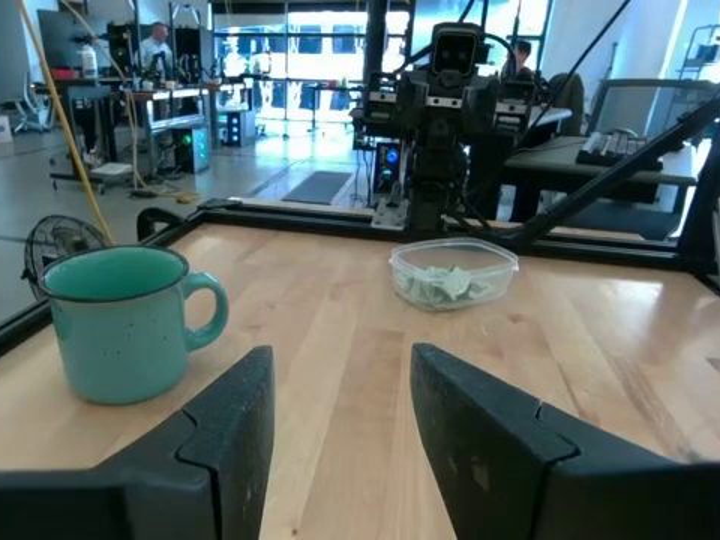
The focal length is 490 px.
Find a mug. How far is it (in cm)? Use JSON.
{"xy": [119, 279], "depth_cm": 42.2}
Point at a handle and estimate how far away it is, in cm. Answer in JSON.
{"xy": [198, 338], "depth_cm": 42.4}
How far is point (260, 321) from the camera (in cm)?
50.9
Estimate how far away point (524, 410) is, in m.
0.07
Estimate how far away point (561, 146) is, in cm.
127.4
